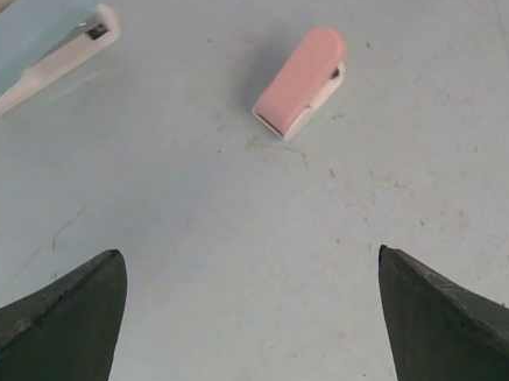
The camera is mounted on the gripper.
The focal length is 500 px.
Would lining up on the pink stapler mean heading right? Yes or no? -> yes
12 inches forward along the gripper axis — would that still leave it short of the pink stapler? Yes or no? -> no
